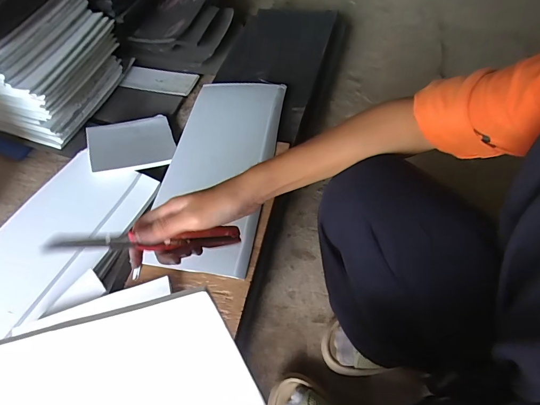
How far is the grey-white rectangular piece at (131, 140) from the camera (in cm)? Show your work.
Edge pixels: (88, 153), (173, 138)
Physical size ≈ 20.6 cm
Size in pixels = √((173 - 88)² + (153 - 138)²) = 86 px
Focal length ≈ 340 px
Distance = focal length × physical size / size in pixels = 340 × 20.6 / 86 = 81.4 cm
